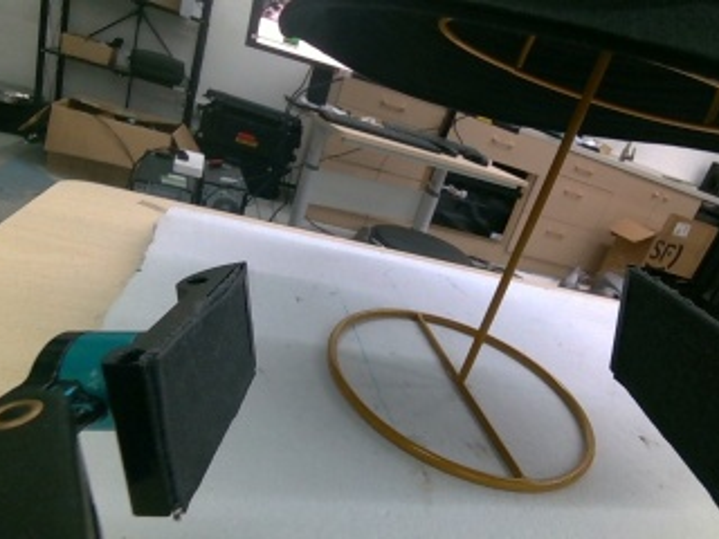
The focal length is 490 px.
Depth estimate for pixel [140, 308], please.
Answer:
~0.27 m
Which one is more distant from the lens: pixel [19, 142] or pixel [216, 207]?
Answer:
pixel [19, 142]
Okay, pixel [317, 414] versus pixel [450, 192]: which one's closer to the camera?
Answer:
pixel [317, 414]
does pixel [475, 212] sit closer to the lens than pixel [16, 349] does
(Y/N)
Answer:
N
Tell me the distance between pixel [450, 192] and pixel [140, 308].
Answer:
~2.76 m
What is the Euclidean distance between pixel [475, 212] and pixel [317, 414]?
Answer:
~2.89 m
